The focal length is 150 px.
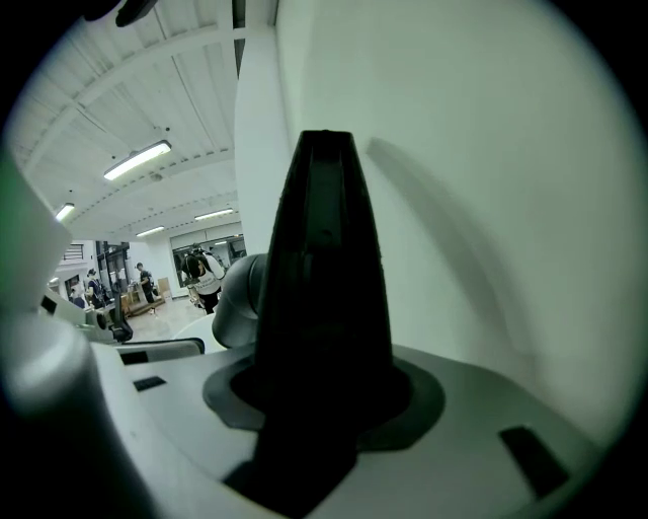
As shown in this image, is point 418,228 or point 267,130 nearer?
point 418,228

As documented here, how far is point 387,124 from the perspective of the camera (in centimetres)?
8.0

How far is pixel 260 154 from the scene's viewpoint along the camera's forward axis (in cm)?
41.5

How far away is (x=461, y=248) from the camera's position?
0.06 meters

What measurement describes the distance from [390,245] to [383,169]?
0.192ft

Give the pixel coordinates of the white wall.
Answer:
(487, 152)

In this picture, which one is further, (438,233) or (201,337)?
(201,337)

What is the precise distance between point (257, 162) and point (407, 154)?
0.50m

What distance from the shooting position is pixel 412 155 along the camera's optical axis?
0.239ft

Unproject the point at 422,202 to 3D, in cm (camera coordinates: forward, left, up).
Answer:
(7.7, -5.7, 3.5)

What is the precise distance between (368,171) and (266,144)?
492mm

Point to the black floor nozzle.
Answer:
(322, 253)

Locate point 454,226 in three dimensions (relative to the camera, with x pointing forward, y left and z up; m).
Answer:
(0.062, -0.065, 0.018)

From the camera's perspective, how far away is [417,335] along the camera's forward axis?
98mm

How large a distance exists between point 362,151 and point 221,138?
9.255ft

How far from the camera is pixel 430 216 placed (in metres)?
0.07

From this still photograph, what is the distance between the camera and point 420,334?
95 millimetres

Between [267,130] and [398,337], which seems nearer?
[398,337]

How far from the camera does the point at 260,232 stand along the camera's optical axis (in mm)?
433
